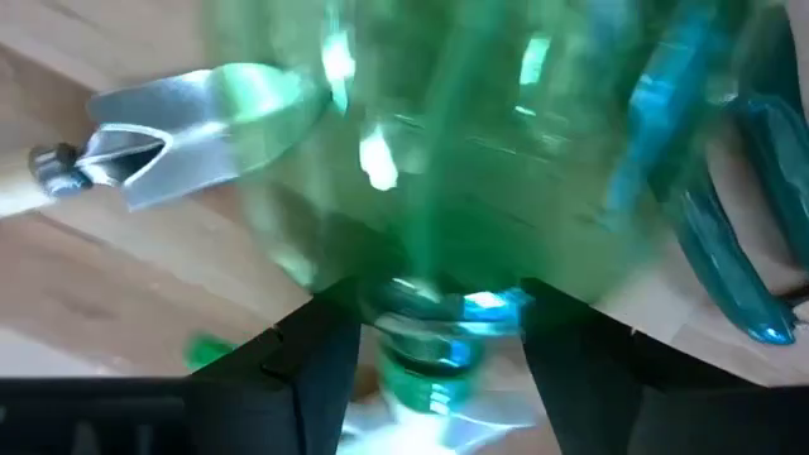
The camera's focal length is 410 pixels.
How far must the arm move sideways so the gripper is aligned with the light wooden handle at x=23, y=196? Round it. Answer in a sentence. Taken left-right from the claw, the light wooden handle at x=23, y=196 is located 13 cm left.
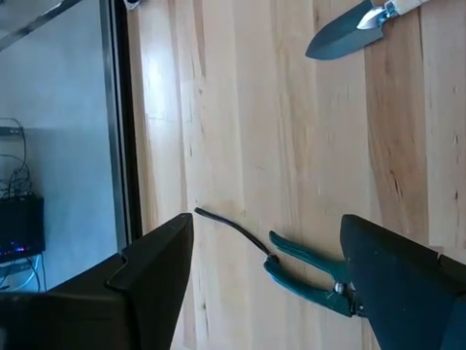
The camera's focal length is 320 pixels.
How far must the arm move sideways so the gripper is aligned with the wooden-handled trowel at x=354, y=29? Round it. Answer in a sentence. Taken left-right from the claw, the wooden-handled trowel at x=354, y=29 is located 9 cm right.
